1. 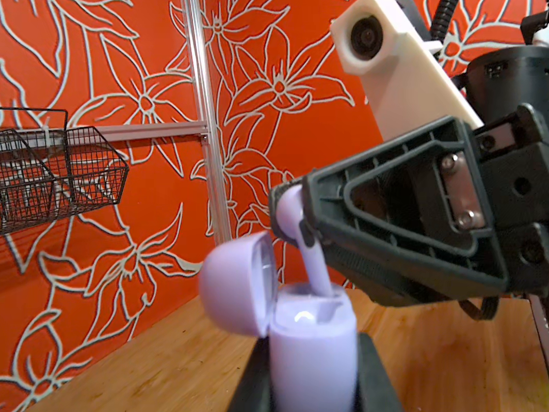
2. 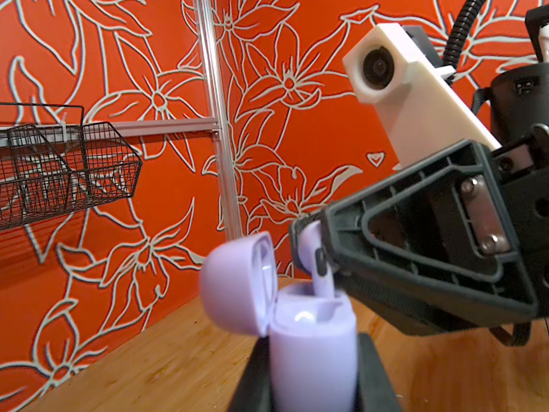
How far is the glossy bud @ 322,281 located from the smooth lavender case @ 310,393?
2.7 centimeters

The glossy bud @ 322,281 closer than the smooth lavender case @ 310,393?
no

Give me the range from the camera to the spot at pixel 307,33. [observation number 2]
79.6 centimeters

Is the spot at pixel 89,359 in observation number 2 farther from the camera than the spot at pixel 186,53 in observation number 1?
no

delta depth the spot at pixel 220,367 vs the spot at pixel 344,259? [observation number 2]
49.9 centimeters

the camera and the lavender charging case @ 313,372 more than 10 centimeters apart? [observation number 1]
no

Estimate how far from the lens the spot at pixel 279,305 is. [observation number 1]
8.8 centimeters

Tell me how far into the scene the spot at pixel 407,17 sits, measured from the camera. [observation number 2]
66.7 centimeters

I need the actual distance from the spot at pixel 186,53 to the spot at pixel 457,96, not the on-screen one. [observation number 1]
90.6 centimeters

